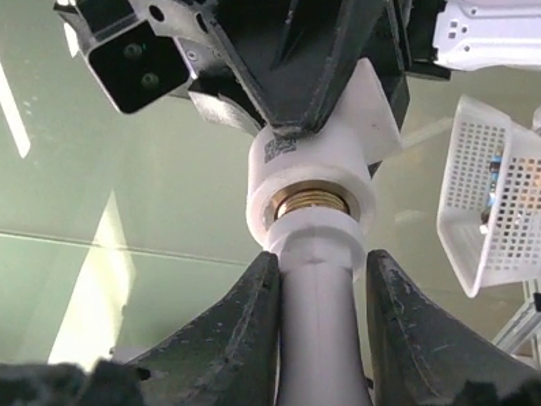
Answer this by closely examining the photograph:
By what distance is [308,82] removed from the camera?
0.582 ft

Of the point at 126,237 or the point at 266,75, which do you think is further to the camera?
the point at 126,237

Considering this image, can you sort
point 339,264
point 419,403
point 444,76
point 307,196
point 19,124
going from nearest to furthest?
point 419,403, point 339,264, point 307,196, point 444,76, point 19,124

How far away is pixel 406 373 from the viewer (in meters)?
0.071

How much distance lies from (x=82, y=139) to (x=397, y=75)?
1.225 meters

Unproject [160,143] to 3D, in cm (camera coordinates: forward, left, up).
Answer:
(135.4, 24.6, 13.5)

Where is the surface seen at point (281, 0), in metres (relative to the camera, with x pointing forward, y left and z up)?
(0.214, -0.004, 0.075)

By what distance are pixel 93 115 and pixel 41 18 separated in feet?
0.816

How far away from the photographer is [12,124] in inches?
53.19

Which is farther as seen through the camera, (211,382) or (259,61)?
(259,61)

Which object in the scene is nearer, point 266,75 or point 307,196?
point 307,196

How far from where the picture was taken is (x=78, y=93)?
1.246 m

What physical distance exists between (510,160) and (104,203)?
1.088m

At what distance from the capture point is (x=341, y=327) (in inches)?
4.58

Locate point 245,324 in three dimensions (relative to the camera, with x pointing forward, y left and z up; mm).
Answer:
(94, 4, -19)

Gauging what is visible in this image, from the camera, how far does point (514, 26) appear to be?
1.559 ft

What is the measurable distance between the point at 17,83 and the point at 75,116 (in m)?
0.130

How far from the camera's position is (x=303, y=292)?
4.96 inches

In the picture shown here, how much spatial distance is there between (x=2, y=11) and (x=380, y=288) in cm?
117.1

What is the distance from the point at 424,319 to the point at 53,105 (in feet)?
4.290

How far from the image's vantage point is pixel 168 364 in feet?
0.257

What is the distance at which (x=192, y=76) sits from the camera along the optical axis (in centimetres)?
28.6

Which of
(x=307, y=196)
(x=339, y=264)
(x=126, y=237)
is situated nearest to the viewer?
(x=339, y=264)
